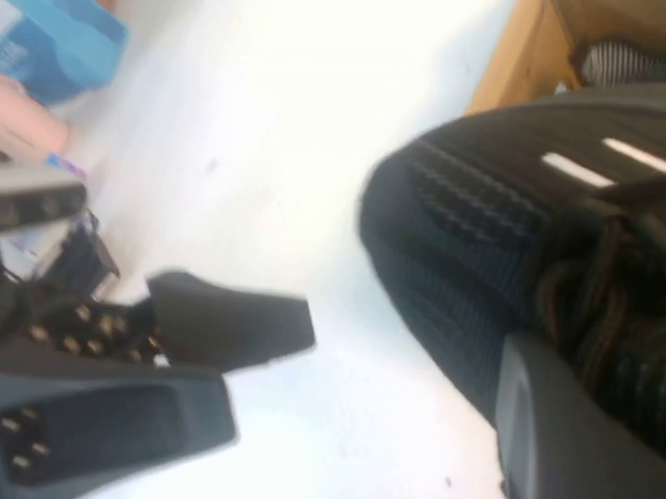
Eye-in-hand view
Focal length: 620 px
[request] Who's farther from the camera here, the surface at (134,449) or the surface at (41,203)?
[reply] the surface at (41,203)
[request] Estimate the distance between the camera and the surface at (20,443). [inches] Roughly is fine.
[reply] 7 inches
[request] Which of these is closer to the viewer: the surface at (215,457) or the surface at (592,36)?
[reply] the surface at (592,36)
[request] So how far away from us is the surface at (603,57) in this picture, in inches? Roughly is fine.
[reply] 17 inches
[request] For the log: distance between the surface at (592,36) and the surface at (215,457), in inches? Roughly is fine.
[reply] 19 inches
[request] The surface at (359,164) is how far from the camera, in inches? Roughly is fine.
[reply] 26 inches
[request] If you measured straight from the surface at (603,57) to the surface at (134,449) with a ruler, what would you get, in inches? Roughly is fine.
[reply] 15 inches
